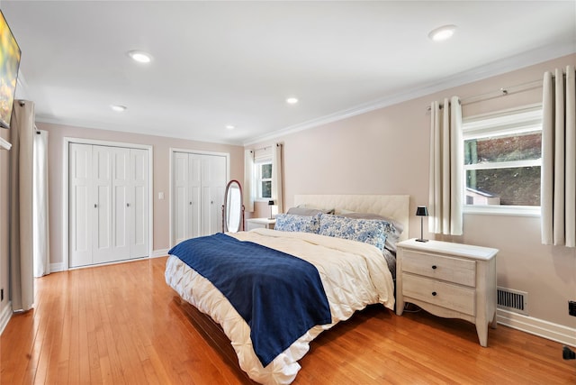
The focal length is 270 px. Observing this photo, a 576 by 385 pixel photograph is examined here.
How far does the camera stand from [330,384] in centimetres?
170

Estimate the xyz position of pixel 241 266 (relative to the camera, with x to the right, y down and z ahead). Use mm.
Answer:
(-354, 564, 2061)

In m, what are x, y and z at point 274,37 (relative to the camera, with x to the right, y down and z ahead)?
(-0.10, -1.15, 2.01)

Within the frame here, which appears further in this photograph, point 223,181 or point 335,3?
point 223,181

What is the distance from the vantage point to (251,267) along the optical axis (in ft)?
6.62

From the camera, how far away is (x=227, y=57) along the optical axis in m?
2.29

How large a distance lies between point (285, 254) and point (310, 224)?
1.16m

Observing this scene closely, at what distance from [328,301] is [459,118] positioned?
7.16 ft

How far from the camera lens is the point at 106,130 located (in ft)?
14.9

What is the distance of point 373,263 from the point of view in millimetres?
2547

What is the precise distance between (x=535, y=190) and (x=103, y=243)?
18.8ft

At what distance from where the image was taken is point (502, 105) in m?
2.47

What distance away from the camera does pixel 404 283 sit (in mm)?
2555

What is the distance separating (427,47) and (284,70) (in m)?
1.21

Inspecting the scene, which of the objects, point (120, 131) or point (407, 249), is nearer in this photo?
point (407, 249)

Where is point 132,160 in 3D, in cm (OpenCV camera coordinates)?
(-273, -55, 475)

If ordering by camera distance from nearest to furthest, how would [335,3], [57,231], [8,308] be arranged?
[335,3]
[8,308]
[57,231]

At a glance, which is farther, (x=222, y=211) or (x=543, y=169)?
(x=222, y=211)

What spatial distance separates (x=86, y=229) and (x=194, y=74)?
3419 mm

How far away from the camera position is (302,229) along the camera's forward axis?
11.7ft

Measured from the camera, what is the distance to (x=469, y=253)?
7.18ft

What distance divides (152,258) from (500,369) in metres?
4.97

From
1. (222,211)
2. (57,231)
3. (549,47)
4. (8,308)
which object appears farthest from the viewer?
(222,211)
